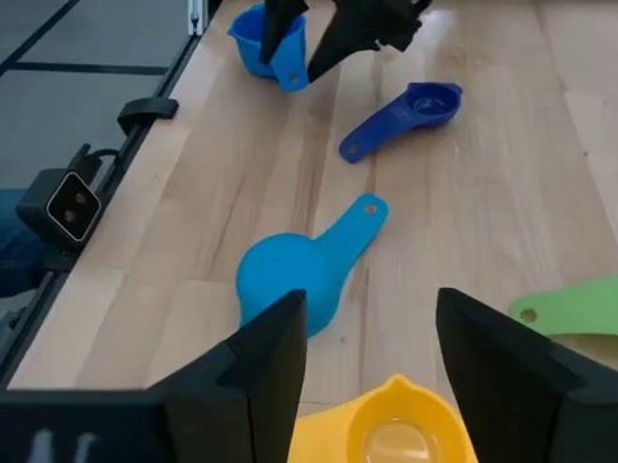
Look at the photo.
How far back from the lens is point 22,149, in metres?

1.721 m.

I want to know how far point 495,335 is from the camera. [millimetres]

The depth is 75 mm.

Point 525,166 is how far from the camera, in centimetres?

The depth is 35.2 cm.

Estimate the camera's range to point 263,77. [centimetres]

Close to 46.2 cm.

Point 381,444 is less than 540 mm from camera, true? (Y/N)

Y

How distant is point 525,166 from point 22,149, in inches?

76.1 in

